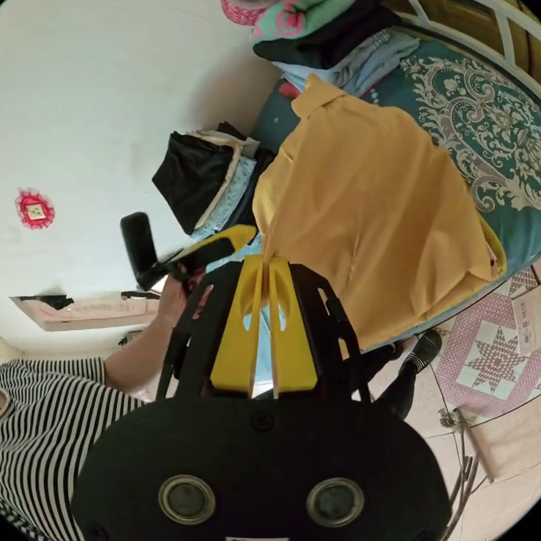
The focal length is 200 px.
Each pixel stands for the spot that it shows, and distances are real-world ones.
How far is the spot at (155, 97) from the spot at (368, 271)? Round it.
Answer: 119cm.
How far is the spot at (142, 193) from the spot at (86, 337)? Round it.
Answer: 321cm.
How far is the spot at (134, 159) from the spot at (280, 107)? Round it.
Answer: 89cm.
